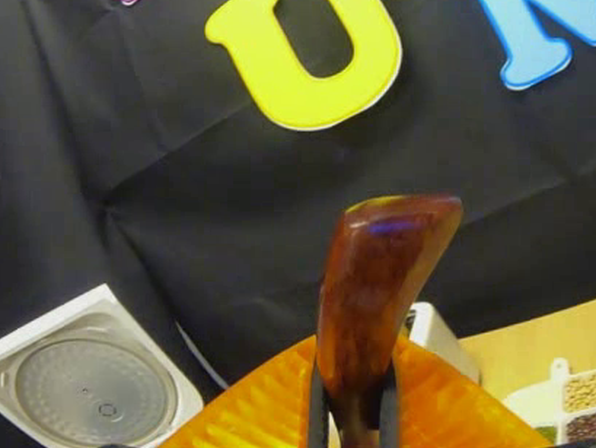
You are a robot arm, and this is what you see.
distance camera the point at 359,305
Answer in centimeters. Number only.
9.4
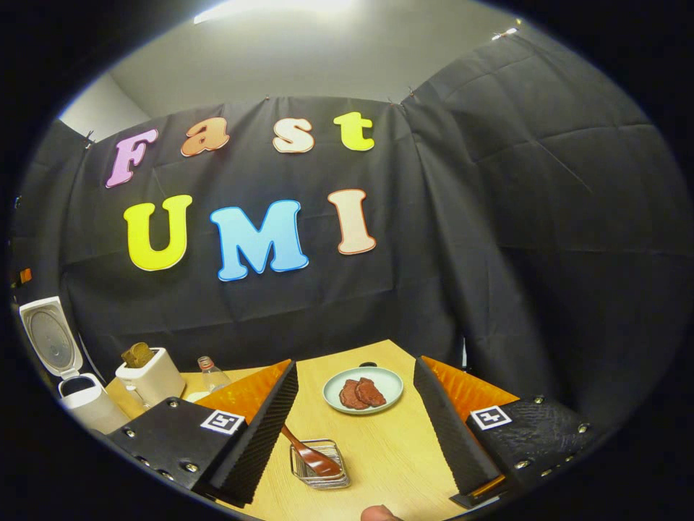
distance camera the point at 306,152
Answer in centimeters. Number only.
90.1
